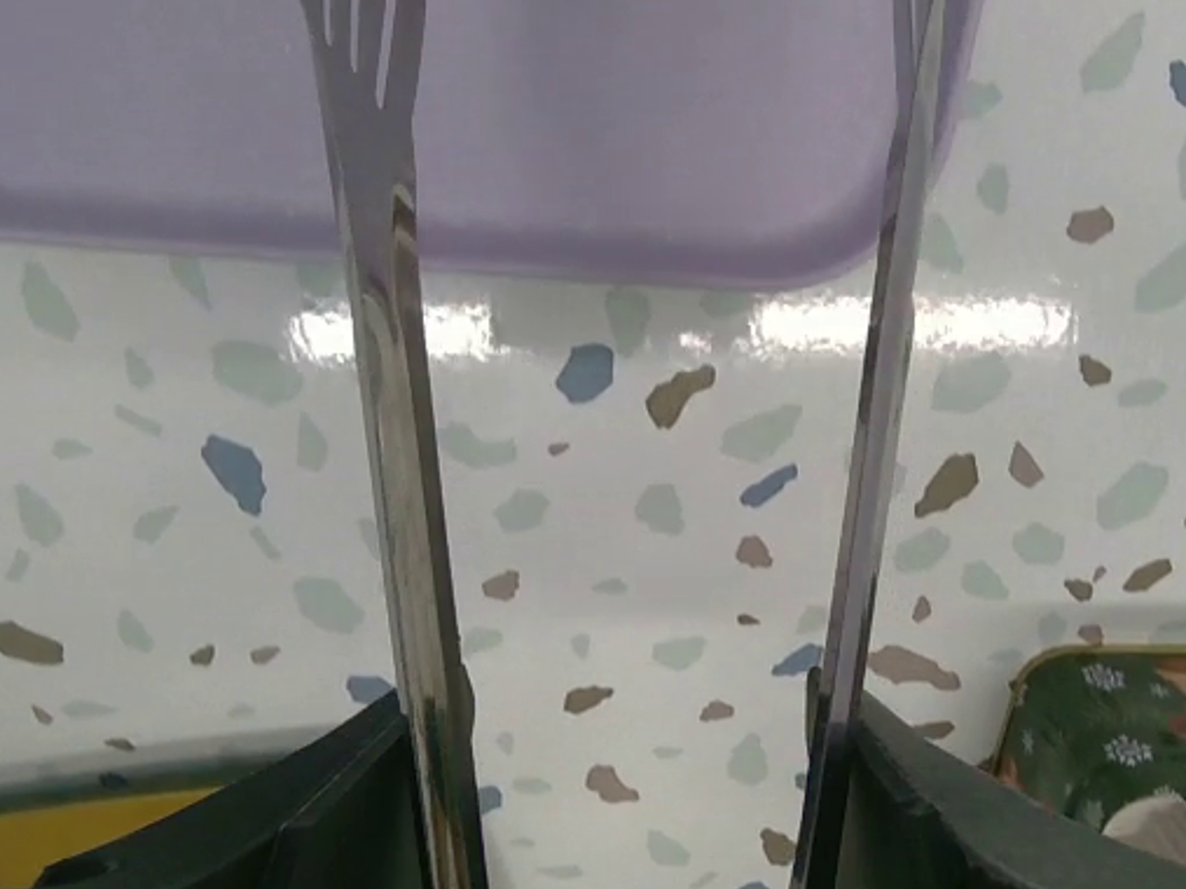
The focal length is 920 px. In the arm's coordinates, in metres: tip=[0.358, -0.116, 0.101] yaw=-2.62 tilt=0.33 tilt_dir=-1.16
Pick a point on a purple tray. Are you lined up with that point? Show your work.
Purple tray: at (658, 122)
Spot straight below the gripper: (636, 455)
Error right in the image ≈ 0.005 m
Error up in the image ≈ 0.075 m
Image right, in the arm's axes = (cos(yaw), sin(yaw)) = (cos(-2.62), sin(-2.62)) = (-0.867, -0.498)
Image up, in the arm's axes = (-sin(yaw), cos(yaw)) = (0.498, -0.867)
Move = error right × image right + error up × image up = 0.005 × (-0.867, -0.498) + 0.075 × (0.498, -0.867) = (0.033, -0.068) m
Target = tip + move = (0.358, -0.116) + (0.033, -0.068) = (0.391, -0.184) m
Length of the move = √(0.033² + (-0.068)²) = 0.076 m
Lined up (within 0.02 m)? 0.076 ≥ 0.02, so no
